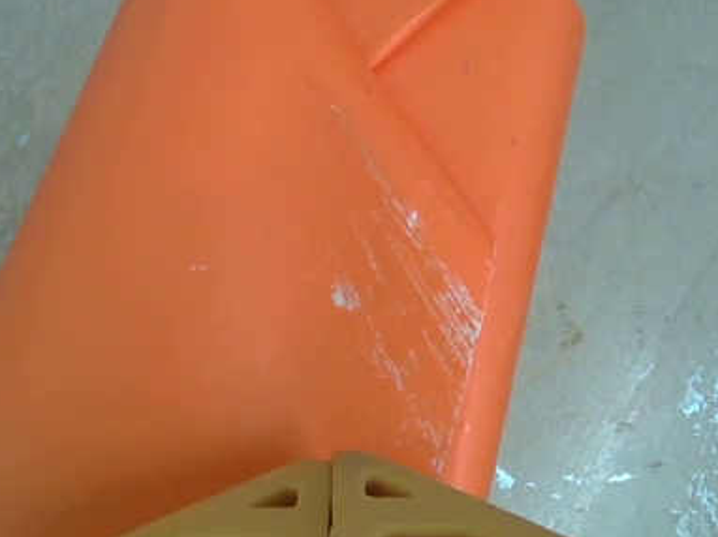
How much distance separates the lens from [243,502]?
0.080m

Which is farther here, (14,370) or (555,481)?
(555,481)

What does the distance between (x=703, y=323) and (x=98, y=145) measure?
0.259m

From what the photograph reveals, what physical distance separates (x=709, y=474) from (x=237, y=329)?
0.242m

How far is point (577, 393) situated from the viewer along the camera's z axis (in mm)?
273

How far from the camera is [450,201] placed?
0.106m

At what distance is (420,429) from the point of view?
97 millimetres

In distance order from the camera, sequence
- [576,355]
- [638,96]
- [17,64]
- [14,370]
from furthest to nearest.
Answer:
[638,96] > [576,355] > [17,64] > [14,370]

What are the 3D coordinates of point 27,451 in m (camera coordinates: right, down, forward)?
(-0.041, 0.023, 0.090)

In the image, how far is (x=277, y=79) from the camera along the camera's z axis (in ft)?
0.338

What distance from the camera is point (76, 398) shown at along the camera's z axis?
3.62 inches

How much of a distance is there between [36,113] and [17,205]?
0.034 meters

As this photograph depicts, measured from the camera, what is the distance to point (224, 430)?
0.306ft

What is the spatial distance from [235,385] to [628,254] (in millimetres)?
231

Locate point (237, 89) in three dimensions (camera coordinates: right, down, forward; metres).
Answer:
(-0.017, -0.025, 0.102)

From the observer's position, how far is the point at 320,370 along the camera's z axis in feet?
0.316

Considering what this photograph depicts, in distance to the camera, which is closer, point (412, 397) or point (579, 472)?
point (412, 397)

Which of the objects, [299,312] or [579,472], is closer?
[299,312]

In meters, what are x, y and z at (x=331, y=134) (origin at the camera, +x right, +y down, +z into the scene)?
(-0.004, -0.019, 0.103)

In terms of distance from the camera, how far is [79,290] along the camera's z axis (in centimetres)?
9.5

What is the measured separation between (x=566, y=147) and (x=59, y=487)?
0.812 feet

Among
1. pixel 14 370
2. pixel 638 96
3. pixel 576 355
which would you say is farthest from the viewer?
pixel 638 96

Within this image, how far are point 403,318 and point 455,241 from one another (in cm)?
1.3
